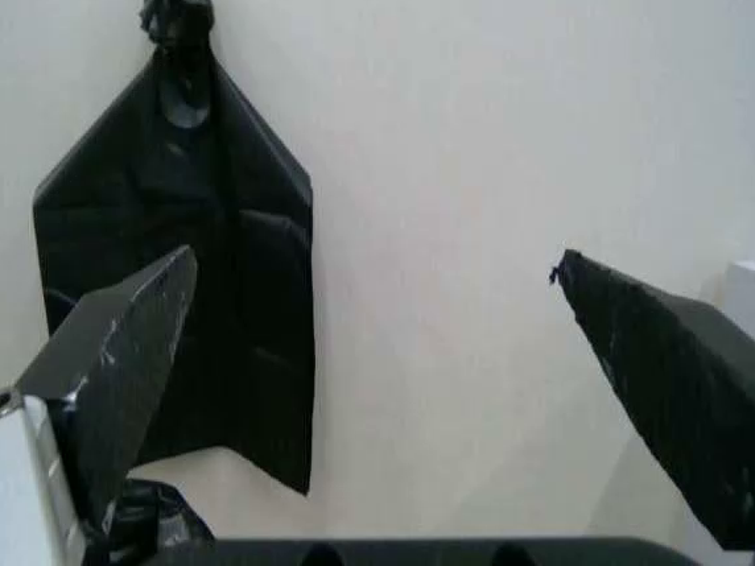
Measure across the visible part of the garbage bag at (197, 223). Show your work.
True size ≈ 27.6 cm
Edge pixels: (35, 225), (312, 222)
Size in the image = √((312 − 35)² + (225 − 222)²) = 277 px
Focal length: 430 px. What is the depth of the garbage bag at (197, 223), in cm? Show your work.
Depth = focal length × true size / size in the image = 430 × 27.6 / 277 = 42.8 cm
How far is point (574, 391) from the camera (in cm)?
50.4
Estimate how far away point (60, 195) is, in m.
0.428
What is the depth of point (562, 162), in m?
0.461
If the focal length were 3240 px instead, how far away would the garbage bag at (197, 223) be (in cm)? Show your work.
Depth = focal length × true size / size in the image = 3240 × 27.6 / 277 = 322.8 cm
